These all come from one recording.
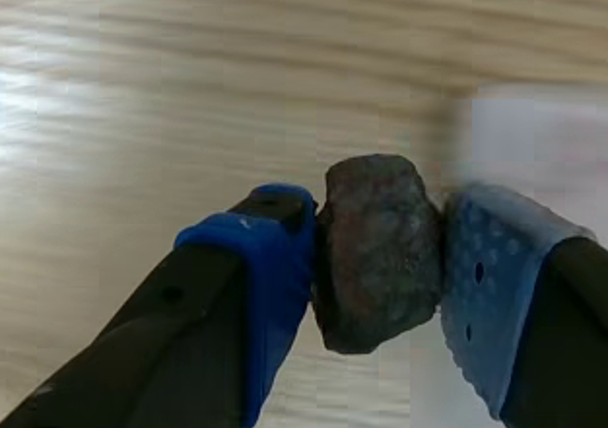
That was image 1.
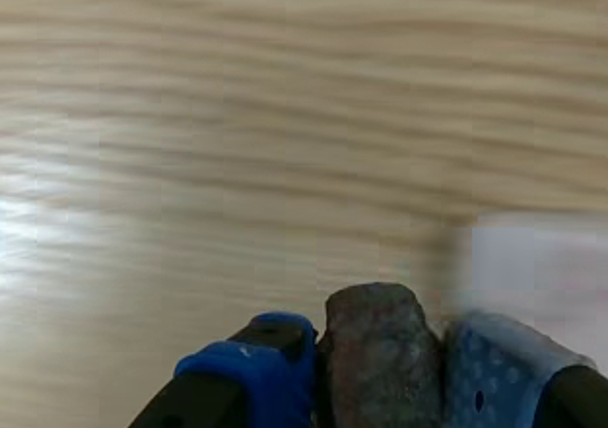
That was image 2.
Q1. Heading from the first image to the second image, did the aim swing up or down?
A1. up

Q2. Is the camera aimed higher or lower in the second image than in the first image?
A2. higher

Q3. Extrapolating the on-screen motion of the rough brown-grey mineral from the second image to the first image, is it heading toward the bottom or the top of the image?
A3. the top

